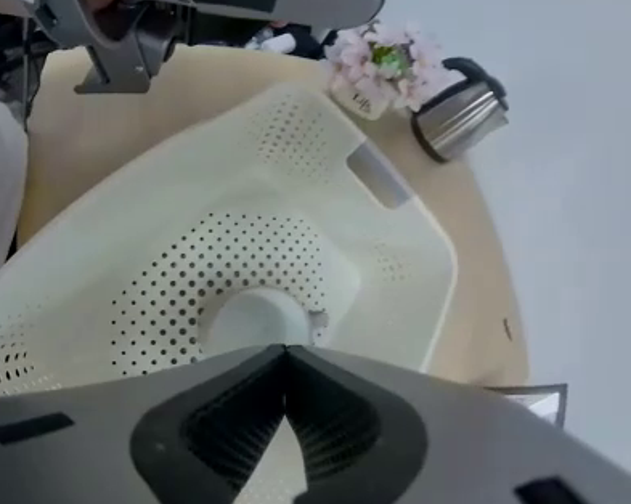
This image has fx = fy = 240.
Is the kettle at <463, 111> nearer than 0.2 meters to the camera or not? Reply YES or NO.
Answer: NO.
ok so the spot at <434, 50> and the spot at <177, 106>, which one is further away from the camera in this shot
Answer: The spot at <434, 50>.
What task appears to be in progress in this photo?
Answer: Possibly handling a cup in a basket
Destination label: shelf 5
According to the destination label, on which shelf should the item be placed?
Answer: Shelf 5
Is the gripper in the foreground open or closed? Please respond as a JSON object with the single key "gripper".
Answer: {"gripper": "closed"}
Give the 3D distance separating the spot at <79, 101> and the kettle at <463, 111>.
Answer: 0.686 meters.
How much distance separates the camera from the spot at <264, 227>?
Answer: 0.280 meters.
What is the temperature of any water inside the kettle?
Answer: The photo does not show whether the kettle contains water or how warm it would be, so I cannot tell.
